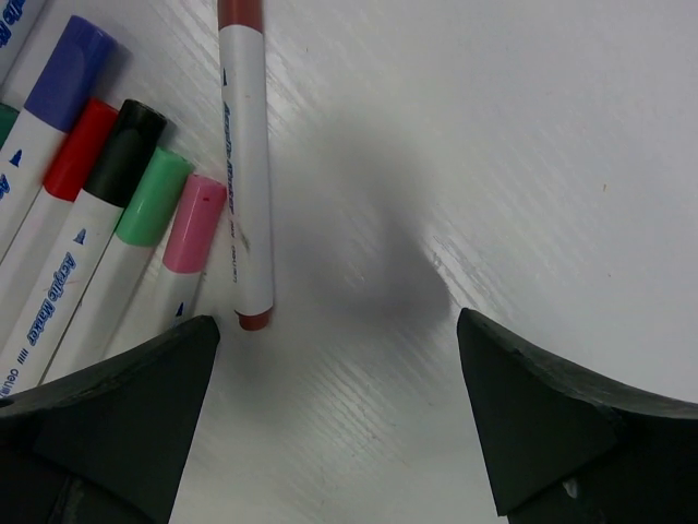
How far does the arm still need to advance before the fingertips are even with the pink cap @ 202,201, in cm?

2.0

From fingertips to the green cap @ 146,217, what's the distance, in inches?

2.7

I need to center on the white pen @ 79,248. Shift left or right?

left

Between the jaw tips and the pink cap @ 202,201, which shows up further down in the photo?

the jaw tips

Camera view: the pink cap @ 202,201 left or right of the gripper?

left

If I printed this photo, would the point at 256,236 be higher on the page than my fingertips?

yes

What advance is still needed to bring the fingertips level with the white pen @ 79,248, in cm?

0.7

